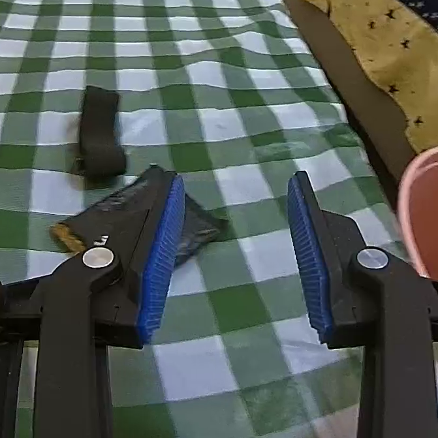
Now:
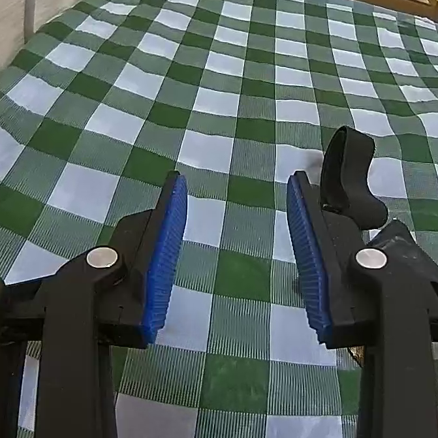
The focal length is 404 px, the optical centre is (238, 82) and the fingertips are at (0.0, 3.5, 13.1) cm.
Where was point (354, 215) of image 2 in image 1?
[93, 164]
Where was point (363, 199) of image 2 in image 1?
[101, 148]
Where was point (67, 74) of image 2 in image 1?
out of view
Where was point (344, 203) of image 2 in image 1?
[84, 155]
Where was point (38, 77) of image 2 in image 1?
out of view
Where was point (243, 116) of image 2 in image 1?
[17, 92]
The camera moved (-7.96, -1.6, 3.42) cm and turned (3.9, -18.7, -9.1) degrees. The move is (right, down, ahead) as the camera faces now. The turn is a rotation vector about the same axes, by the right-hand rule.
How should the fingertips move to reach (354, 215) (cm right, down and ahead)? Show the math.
In image 1: (93, 164)
Lens distortion: too large to triangulate
Depth ≈ 20.4 cm
Right of the camera ≈ 6.3 cm
Down from the camera ≈ 7.2 cm
From the fingertips = (right, down, depth) - fingertips = (6.3, 7.2, 20.4) - (0.0, 3.5, 13.1) = (6.3, 3.7, 7.3) cm
Is that point where the fingertips would close? no
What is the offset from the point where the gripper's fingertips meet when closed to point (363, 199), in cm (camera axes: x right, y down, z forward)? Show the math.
In image 1: (101, 148)
Lens distortion: too large to triangulate
Depth ≈ 21.0 cm
Right of the camera ≈ 7.0 cm
Down from the camera ≈ 6.5 cm
From the fingertips = (right, down, depth) - fingertips = (7.0, 6.5, 21.0) - (0.0, 3.5, 13.1) = (7.0, 3.0, 7.9) cm
Is that point where the fingertips would close? no
